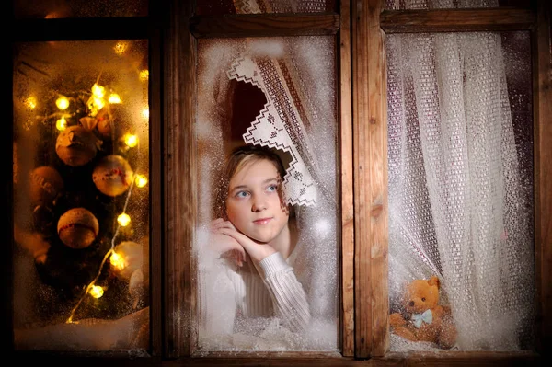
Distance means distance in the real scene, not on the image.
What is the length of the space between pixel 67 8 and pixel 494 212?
2.90 m

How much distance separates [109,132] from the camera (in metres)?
2.62

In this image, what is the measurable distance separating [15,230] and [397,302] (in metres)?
2.38

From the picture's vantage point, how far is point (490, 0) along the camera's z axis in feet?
8.36

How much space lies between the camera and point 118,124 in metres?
2.61

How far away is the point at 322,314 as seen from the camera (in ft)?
8.32

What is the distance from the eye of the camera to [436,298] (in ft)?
8.23

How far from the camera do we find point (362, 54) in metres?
2.51

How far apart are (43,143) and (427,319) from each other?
8.41ft

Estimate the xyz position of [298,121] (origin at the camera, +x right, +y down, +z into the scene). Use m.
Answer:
(0.14, -0.37, 2.56)

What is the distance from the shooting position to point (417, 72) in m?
2.55

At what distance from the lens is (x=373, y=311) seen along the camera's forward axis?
2486 millimetres

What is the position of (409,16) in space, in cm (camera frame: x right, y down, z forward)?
(79, -99, 252)

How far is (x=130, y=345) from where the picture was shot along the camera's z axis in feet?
8.43

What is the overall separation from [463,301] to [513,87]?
1306 millimetres

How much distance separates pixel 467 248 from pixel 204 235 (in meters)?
1.57

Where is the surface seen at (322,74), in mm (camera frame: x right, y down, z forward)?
(281, -661, 2564)

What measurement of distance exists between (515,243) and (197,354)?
2.00 m
